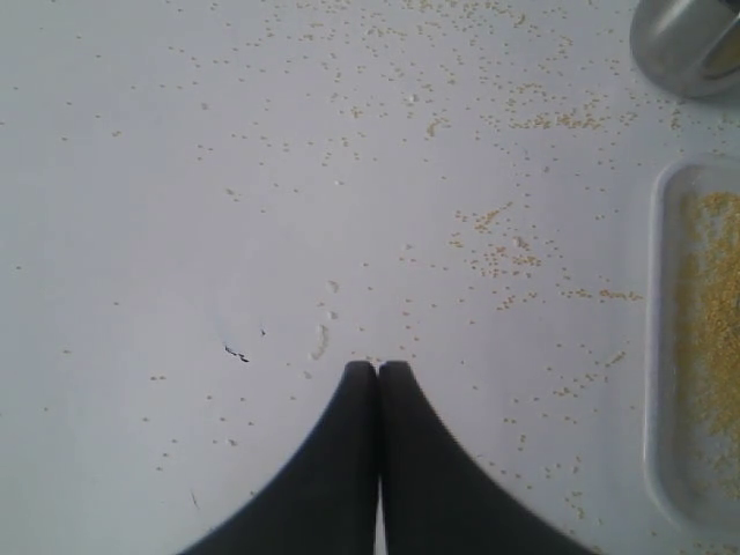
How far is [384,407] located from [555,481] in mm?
220

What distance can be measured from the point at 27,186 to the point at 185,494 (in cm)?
19.0

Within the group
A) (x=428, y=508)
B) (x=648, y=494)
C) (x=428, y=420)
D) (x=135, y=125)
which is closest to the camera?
(x=428, y=508)

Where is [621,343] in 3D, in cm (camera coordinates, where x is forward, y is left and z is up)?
(29.7, -13.1, -4.8)

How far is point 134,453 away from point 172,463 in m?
0.019

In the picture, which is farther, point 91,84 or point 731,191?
point 91,84

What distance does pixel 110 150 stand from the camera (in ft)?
1.077

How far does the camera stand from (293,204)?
12.57 inches

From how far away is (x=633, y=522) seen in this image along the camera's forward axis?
0.895ft

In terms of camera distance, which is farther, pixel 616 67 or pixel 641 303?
pixel 616 67

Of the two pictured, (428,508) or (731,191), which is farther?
(731,191)

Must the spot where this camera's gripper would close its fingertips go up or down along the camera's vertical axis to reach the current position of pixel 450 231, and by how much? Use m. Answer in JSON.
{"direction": "up", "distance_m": 0.043}

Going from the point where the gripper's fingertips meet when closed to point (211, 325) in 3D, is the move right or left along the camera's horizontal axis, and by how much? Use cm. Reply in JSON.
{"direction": "left", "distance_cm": 8.4}

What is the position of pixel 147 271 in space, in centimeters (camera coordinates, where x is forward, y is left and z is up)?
(30.7, 11.9, -1.0)

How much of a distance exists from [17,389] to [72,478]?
0.053m

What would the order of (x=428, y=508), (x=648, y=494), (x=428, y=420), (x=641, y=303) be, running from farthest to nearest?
(x=641, y=303)
(x=648, y=494)
(x=428, y=420)
(x=428, y=508)

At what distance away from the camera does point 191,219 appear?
1.037 feet

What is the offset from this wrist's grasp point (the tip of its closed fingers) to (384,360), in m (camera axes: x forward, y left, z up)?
(0.174, -0.007, -0.024)

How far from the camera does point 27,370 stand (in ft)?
0.957

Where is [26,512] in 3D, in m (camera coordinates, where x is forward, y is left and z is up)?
(0.273, 0.163, -0.124)

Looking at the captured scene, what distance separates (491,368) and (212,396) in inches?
5.63

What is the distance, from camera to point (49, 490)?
276 mm

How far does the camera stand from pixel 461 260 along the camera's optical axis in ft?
1.016

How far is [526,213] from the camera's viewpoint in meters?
0.318

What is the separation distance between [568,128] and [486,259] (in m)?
0.094

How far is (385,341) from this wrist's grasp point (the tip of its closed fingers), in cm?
17.8

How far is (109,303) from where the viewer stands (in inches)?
11.88
